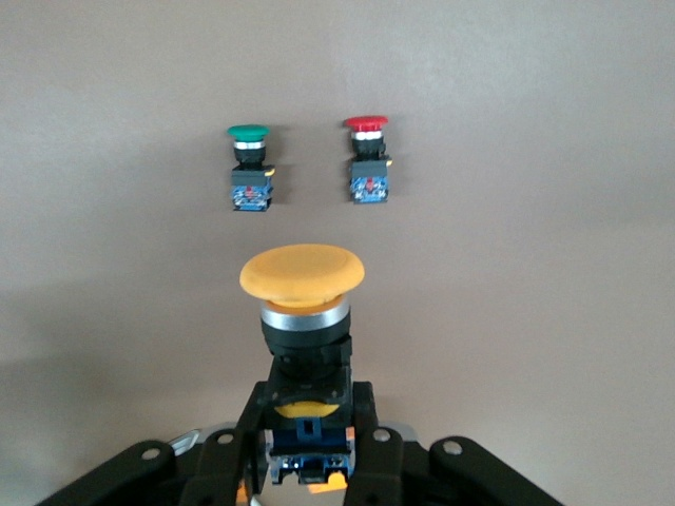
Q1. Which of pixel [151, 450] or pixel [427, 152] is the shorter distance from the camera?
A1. pixel [151, 450]

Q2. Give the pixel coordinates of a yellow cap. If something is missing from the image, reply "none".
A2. [302, 276]

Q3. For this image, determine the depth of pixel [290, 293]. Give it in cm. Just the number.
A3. 12

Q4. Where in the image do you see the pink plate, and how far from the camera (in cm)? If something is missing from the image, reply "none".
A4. none

